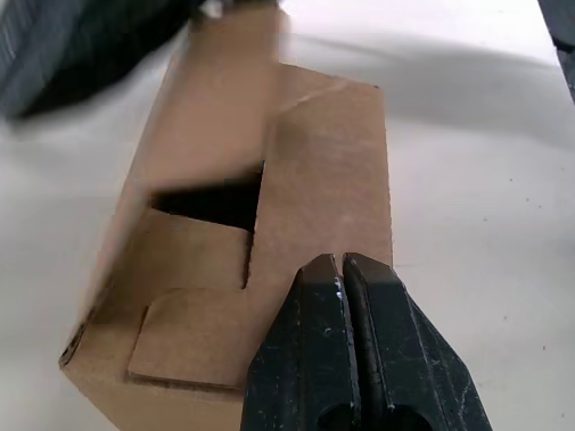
Find the plain brown small cardboard box and give the pixel. (x=325, y=152)
Report the depth value at pixel (x=101, y=30). Measure in centimetres. Number only. 9
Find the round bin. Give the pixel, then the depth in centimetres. not in the image
